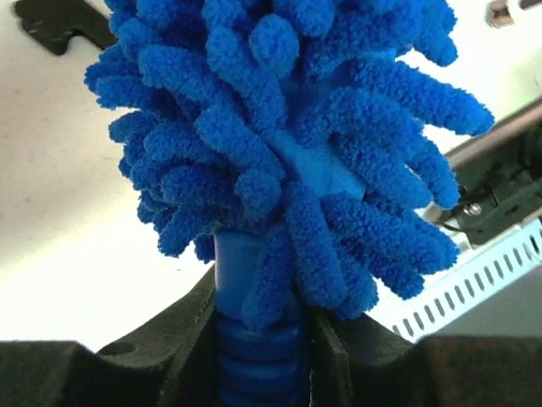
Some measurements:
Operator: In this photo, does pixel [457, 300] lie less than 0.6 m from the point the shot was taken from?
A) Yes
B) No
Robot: A)
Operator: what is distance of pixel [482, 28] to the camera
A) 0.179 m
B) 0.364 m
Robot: B)
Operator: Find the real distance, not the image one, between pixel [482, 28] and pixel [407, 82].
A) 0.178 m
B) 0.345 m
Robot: B)
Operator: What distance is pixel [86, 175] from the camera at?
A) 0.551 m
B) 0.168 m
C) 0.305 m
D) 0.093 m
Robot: C)
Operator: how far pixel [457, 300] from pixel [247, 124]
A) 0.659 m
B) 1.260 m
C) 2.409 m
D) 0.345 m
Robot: D)
